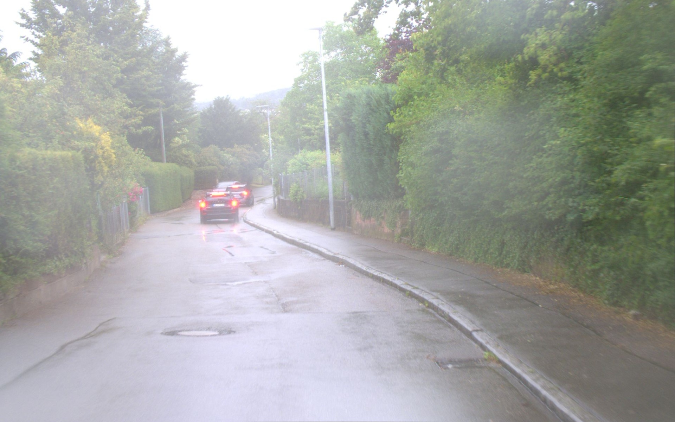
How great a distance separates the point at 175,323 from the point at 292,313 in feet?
5.81

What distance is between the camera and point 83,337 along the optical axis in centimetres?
1277

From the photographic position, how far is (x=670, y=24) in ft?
37.3

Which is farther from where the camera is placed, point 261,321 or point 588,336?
point 261,321

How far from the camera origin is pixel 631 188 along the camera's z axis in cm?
1059

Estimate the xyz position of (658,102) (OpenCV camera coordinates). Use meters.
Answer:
(2.92, -0.94, 10.90)

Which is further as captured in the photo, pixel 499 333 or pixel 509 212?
pixel 509 212

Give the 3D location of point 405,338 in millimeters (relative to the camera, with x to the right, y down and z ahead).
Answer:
(704, 1310, 12102)

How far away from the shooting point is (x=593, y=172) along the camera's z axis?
11520 mm

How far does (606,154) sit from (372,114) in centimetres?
1703

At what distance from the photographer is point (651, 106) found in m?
11.1

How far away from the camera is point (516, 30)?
45.1 ft

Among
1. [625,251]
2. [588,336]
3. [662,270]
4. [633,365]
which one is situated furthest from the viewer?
[625,251]

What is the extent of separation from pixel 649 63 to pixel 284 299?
7637mm

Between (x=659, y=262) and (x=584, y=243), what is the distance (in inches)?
148

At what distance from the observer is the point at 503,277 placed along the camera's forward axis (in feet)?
56.2

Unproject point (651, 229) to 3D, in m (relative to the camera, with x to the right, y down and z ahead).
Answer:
(2.99, 0.21, 11.40)

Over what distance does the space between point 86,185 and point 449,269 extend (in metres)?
5.88

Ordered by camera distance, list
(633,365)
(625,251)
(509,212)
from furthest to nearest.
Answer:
(509,212)
(625,251)
(633,365)

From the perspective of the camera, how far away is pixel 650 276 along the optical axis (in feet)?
36.8

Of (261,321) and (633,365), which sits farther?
(261,321)

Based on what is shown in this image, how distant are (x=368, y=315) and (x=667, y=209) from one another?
5.79 m

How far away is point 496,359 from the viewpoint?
10.3 metres
